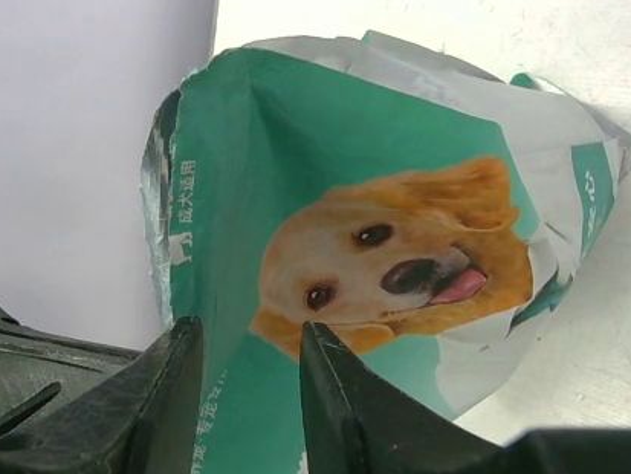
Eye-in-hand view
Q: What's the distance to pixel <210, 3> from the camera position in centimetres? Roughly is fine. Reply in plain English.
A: Pixel <210, 3> is at a depth of 71 centimetres.
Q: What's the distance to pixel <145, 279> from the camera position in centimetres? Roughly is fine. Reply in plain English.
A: Pixel <145, 279> is at a depth of 72 centimetres.
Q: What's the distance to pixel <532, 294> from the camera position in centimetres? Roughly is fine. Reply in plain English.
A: Pixel <532, 294> is at a depth of 26 centimetres.
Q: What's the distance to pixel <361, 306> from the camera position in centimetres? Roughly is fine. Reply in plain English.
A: Pixel <361, 306> is at a depth of 22 centimetres.
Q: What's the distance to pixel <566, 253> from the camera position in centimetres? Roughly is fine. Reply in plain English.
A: Pixel <566, 253> is at a depth of 28 centimetres.
